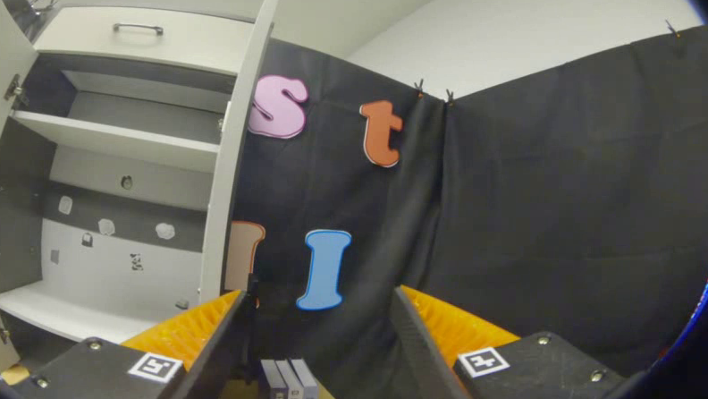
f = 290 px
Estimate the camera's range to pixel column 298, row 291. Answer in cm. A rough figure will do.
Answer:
83 centimeters
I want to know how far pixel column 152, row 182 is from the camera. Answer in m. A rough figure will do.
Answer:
0.58 meters
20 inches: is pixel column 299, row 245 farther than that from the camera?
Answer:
Yep
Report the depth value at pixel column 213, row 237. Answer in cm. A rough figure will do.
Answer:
41 centimeters
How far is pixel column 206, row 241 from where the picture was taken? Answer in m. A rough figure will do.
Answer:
0.41 meters
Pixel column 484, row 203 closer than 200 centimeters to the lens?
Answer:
Yep
